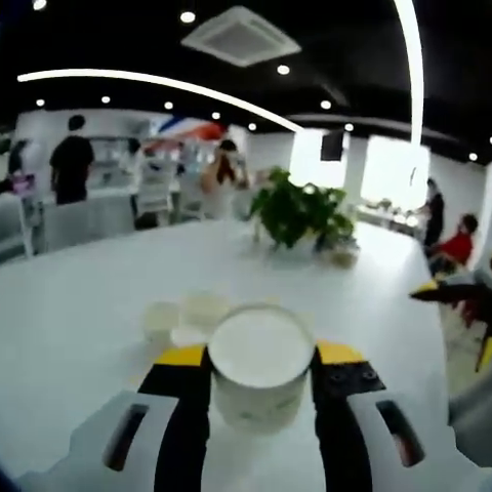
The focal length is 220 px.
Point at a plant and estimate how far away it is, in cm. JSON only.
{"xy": [292, 210], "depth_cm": 70.5}
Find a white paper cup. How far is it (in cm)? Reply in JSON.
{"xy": [260, 347], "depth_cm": 9.6}
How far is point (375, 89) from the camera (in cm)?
253.7
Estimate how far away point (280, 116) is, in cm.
478.3
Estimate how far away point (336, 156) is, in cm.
191.7
